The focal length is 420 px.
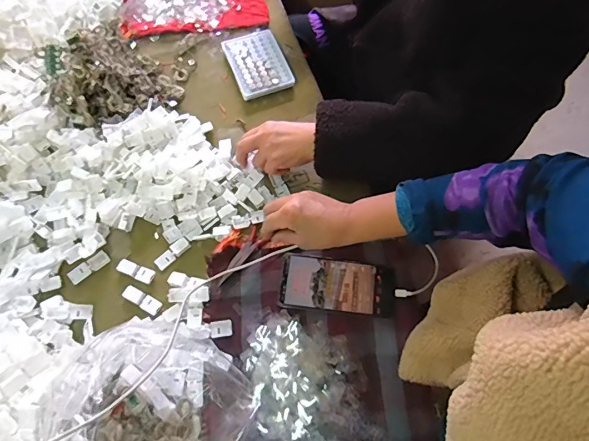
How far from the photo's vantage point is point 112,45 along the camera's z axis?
69.7 cm

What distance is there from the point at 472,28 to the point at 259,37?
1.212ft

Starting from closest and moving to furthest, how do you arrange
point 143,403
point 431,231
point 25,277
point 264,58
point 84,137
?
point 431,231 < point 143,403 < point 25,277 < point 84,137 < point 264,58

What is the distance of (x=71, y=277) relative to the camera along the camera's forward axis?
61.8 centimetres

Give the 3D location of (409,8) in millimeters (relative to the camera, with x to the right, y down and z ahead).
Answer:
(174, -321, 602)

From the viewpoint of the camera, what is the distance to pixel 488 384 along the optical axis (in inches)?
10.26

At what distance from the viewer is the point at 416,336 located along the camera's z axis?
51.9 centimetres

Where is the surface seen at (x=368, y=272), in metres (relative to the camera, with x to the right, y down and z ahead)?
(0.105, 0.072, 0.598)

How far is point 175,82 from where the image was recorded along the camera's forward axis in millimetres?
727

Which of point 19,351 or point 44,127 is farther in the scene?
point 44,127

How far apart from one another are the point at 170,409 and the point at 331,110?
0.437m

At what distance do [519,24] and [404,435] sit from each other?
58.5cm

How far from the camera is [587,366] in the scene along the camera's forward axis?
198 millimetres

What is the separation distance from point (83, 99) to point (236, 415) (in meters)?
0.507

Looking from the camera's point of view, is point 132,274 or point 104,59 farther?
point 104,59

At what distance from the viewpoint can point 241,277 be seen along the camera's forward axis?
1.973 ft

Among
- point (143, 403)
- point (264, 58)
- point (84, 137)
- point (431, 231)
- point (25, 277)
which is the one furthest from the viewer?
point (264, 58)

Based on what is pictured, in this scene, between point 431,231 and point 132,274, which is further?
point 132,274

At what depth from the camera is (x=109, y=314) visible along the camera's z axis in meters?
0.601

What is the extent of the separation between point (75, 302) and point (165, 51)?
44.9 cm

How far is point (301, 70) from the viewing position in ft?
2.435

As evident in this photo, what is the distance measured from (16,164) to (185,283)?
0.315 meters

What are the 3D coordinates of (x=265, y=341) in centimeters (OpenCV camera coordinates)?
(-3.7, 15.8, 57.5)
